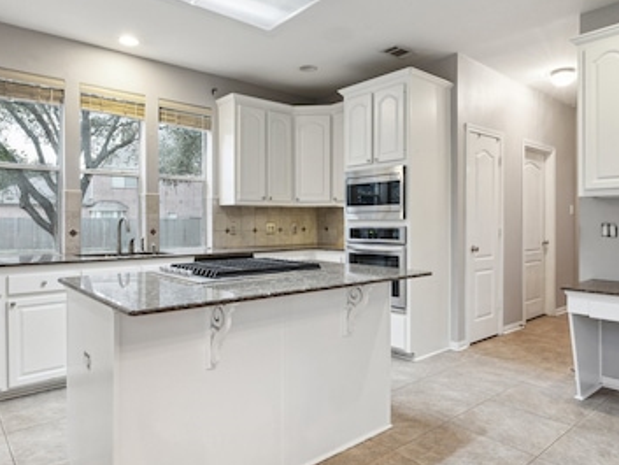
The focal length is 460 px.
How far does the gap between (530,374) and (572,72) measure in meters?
3.04

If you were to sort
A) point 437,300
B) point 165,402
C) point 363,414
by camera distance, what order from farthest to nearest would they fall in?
1. point 437,300
2. point 363,414
3. point 165,402

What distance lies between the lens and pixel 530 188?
568cm

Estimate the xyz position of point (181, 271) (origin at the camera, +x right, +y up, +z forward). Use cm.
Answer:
(-70, -21, 247)

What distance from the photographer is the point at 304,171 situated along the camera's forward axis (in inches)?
210

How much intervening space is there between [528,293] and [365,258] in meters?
2.55

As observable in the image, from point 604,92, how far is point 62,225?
4348mm

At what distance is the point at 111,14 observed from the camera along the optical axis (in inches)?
137

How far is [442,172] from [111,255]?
3.14 metres

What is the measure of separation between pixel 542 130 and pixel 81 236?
213 inches

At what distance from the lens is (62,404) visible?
10.3 ft

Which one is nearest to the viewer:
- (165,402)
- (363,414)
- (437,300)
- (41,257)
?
(165,402)

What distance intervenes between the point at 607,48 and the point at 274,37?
2.54 m

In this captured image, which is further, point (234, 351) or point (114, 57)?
point (114, 57)

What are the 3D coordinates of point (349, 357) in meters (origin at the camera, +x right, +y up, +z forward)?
(0.22, -0.69, 2.54)

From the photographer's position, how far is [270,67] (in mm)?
4829

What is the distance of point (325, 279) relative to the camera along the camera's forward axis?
7.50 feet

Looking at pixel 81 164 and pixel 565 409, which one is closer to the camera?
pixel 565 409

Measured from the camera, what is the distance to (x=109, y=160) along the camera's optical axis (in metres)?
4.25

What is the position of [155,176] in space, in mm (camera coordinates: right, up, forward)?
(-1527, 555, 4474)

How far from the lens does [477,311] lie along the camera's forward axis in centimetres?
469

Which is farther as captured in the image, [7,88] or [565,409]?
[7,88]

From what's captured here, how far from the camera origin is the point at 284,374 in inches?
87.7
